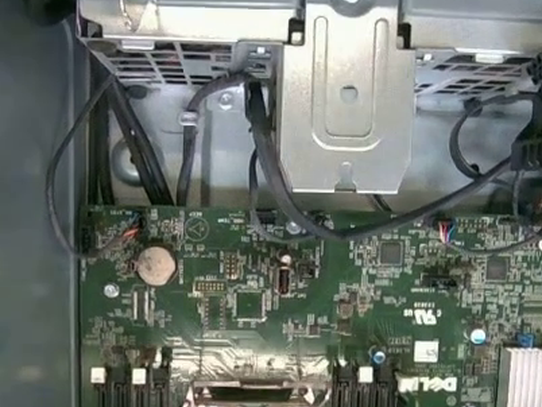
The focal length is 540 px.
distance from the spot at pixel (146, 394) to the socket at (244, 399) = 52 mm
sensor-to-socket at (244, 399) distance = 277 mm
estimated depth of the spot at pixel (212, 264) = 280 mm
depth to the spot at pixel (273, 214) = 278 mm
